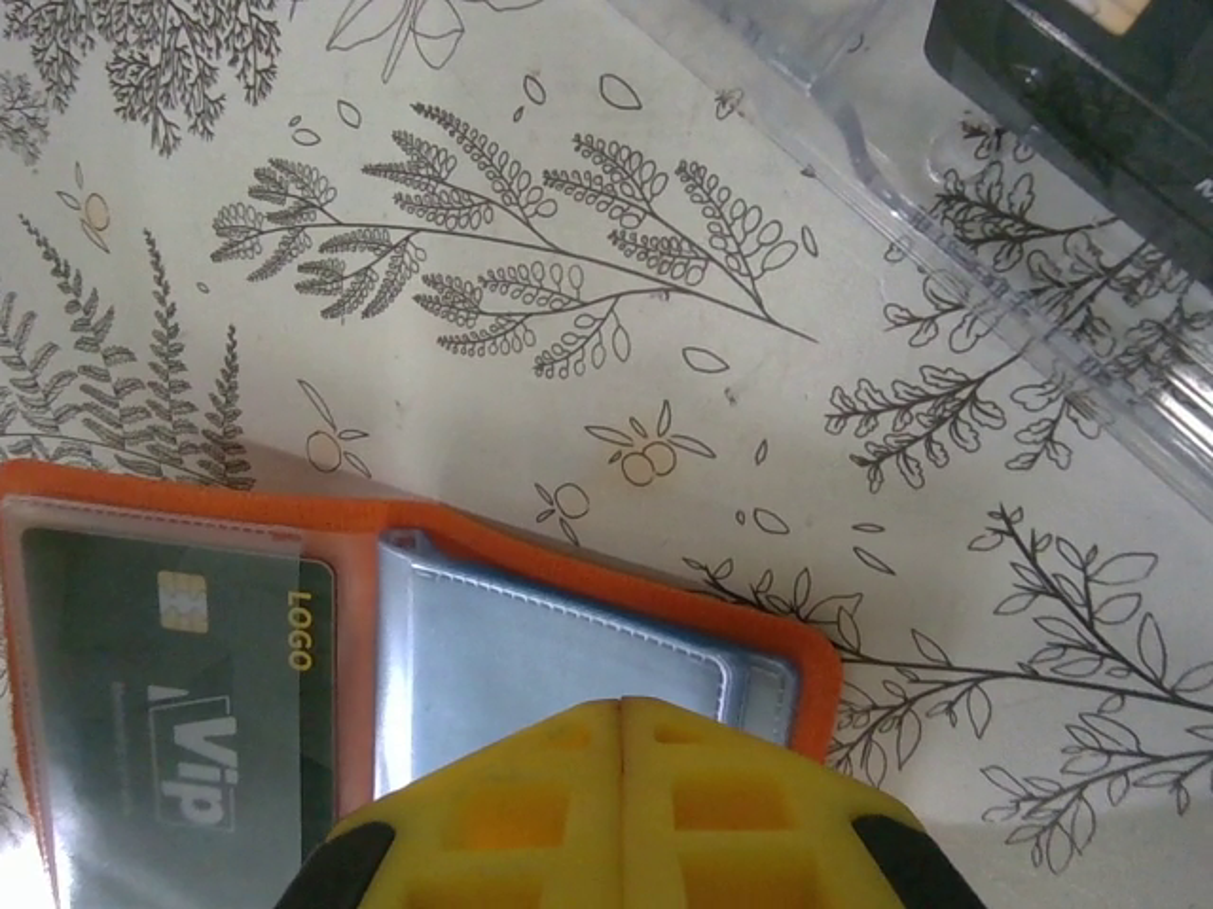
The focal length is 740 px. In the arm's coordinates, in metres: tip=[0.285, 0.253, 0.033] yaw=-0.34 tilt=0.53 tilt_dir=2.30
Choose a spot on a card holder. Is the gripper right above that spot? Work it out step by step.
Card holder: pixel (423, 633)
Spot straight below the gripper: (662, 689)
Gap right in the image ≈ -0.043 m
Gap up in the image ≈ 0.001 m
Image right, in the arm's axes = (cos(yaw), sin(yaw)) = (cos(-0.34), sin(-0.34)) = (0.943, -0.333)
Image up, in the arm's axes = (-sin(yaw), cos(yaw)) = (0.333, 0.943)
Move = gap right × image right + gap up × image up = -0.043 × (0.943, -0.333) + 0.001 × (0.333, 0.943) = (-0.040, 0.015) m
New position = tip + move = (0.285, 0.253) + (-0.040, 0.015) = (0.245, 0.268) m
Length of the move = √((-0.040)² + 0.015²) = 0.043 m
Lined up (within 0.02 m)? 0.043 ≥ 0.02, so no
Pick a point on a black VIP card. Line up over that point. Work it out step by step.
Black VIP card: pixel (182, 658)
Spot straight below the gripper: (662, 689)
Gap right in the image ≈ -0.085 m
Gap up in the image ≈ -0.007 m (measured parallel to the ground, though from here the point appears above the landing spot)
Image right, in the arm's axes = (cos(yaw), sin(yaw)) = (cos(-0.34), sin(-0.34)) = (0.943, -0.333)
Image up, in the arm's axes = (-sin(yaw), cos(yaw)) = (0.333, 0.943)
Move = gap right × image right + gap up × image up = -0.085 × (0.943, -0.333) + (-0.007) × (0.333, 0.943) = (-0.082, 0.022) m
New position = tip + move = (0.285, 0.253) + (-0.082, 0.022) = (0.203, 0.275) m
Length of the move = √((-0.082)² + 0.022²) = 0.085 m
Lined up before the move (within 0.02 m)? 0.085 ≥ 0.02, so no
